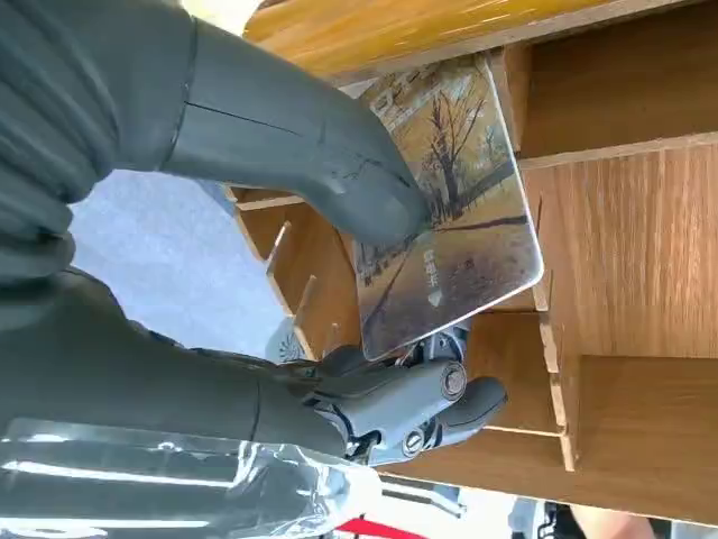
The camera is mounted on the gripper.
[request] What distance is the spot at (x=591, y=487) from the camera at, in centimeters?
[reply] 18.7 cm
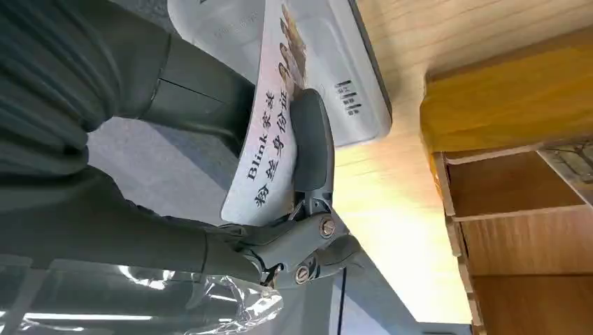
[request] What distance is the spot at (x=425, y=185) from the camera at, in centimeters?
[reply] 25.3 cm
